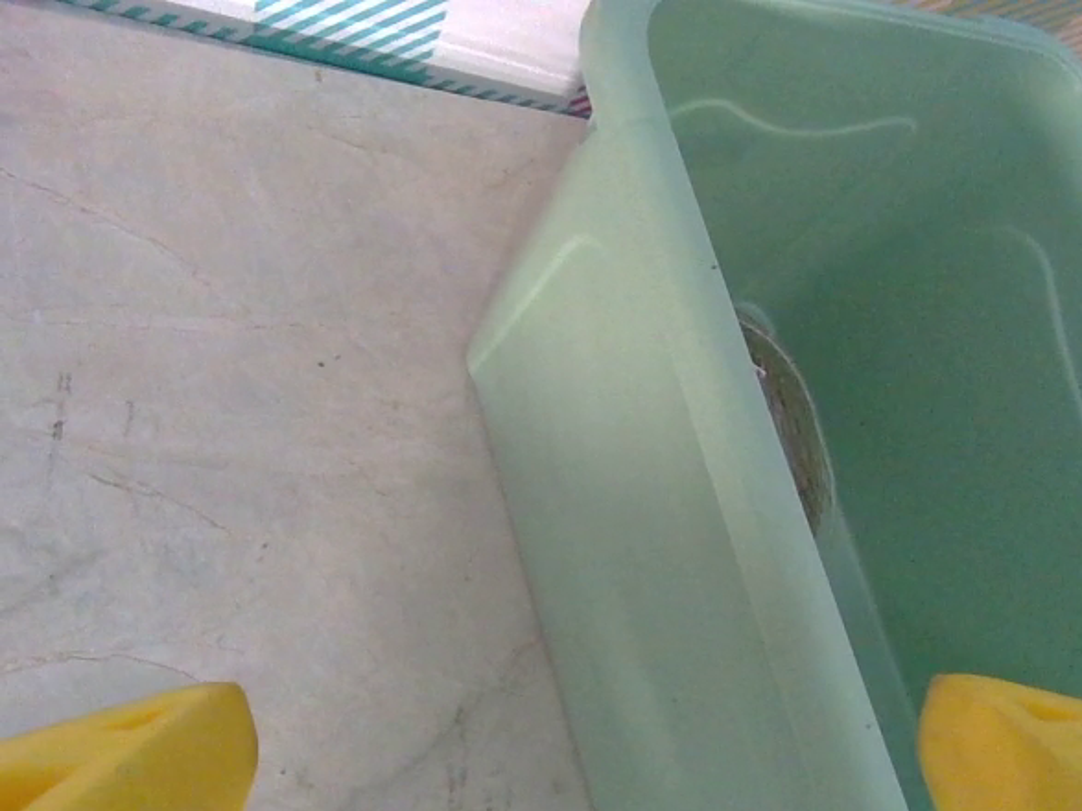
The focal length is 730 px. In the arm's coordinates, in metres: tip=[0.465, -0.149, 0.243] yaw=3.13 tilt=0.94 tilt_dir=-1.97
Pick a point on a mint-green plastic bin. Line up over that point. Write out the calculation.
Mint-green plastic bin: pixel (911, 188)
Going straight down, the gripper lands at: (320, 734)
Offset right in the image ≈ 0.214 m
Offset up in the image ≈ 0.233 m
Image right, in the arm's axes = (cos(yaw), sin(yaw)) = (cos(3.13), sin(3.13)) = (-1.000, 0.012)
Image up, in the arm's axes = (-sin(yaw), cos(yaw)) = (-0.012, -1.000)
Move = offset right · image right + offset up · image up = 0.214 · (-1.000, 0.012) + 0.233 · (-0.012, -1.000) = (-0.217, -0.230) m
Target = tip + move = (0.465, -0.149) + (-0.217, -0.230) = (0.248, -0.379) m
Length of the move = √((-0.217)² + (-0.230)²) = 0.316 m
Already lined up (within 0.02 m)? 0.316 ≥ 0.02, so no
